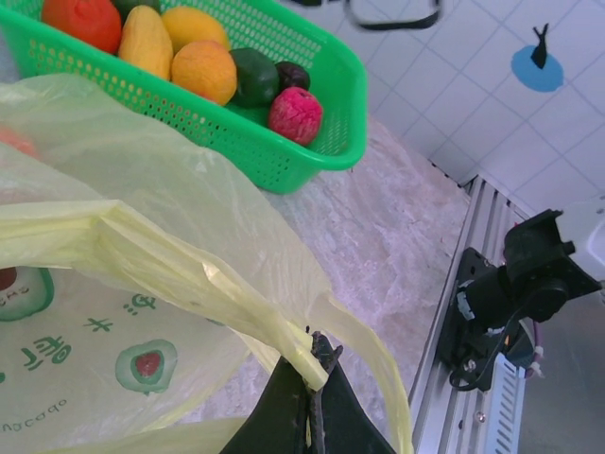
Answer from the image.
depth from camera for the spot at pixel <436, 316>
Measure in millimetres. No need to be exact.

434 mm, roughly.

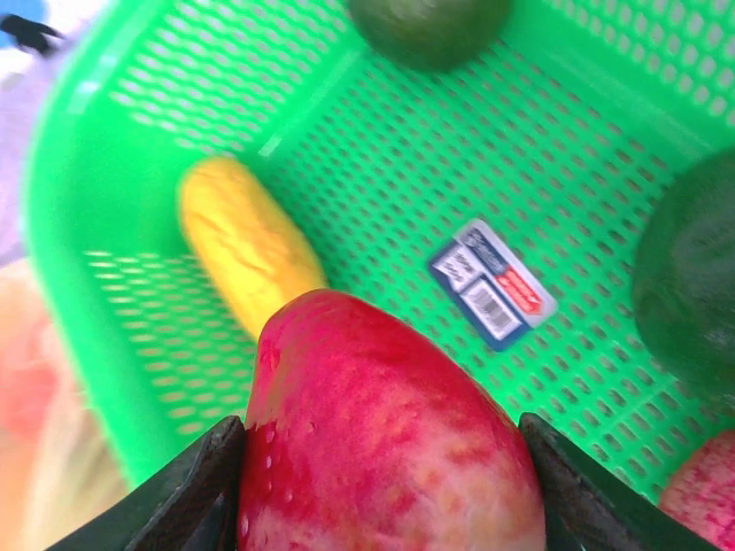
depth from camera for the green basket seen at <379, 171>
Measure in millimetres. No need to be exact.

236 mm, roughly.

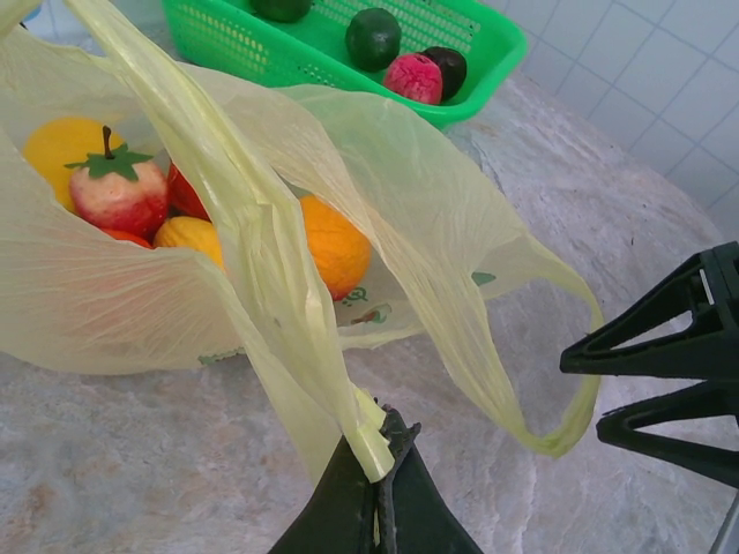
depth from camera for the spot at pixel <37, 407>
Measure in millimetres. No need to be exact.

260 mm, roughly.

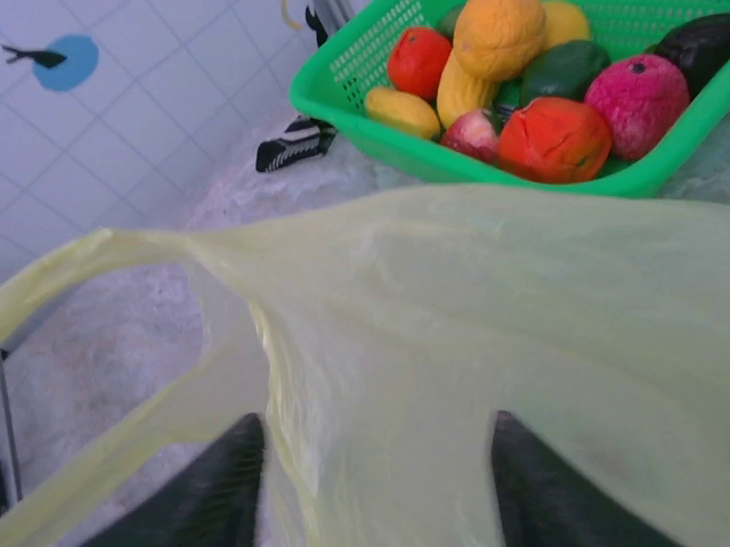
depth from camera for the bag seen at <480, 318>
Measure in millimetres. No need to be exact.

266 mm, roughly.

